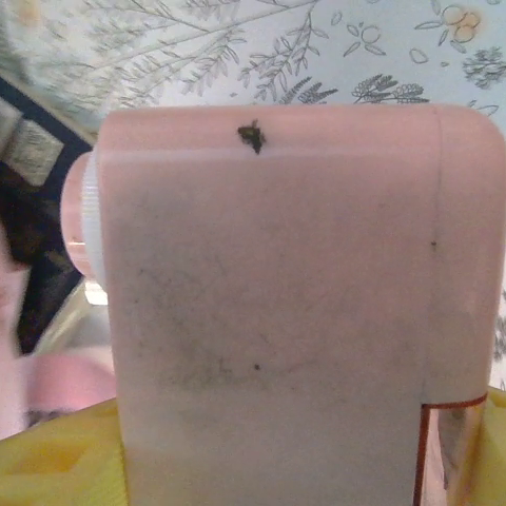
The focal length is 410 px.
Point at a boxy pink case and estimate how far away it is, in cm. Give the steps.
Pixel: (293, 285)
Opposite edges: (110, 305), (498, 305)
Size in the image = 498 - 110 = 388 px
True size ≈ 6.0 cm
Distance from the camera = focal length × true size / size in the image = 410 × 6.0 / 388 = 6.3 cm
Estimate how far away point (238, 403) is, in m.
0.065
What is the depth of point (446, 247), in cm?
6.0
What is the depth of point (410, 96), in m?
0.187
